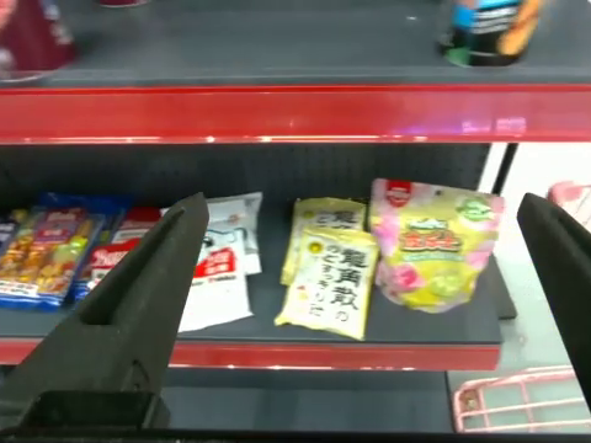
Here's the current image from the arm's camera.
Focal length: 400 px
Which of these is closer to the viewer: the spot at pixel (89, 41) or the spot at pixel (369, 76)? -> The spot at pixel (369, 76) is closest.
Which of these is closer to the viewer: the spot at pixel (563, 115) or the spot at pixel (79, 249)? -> The spot at pixel (563, 115) is closest.
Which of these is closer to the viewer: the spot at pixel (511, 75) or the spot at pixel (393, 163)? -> The spot at pixel (511, 75) is closest.
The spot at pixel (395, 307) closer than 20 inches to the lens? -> nope
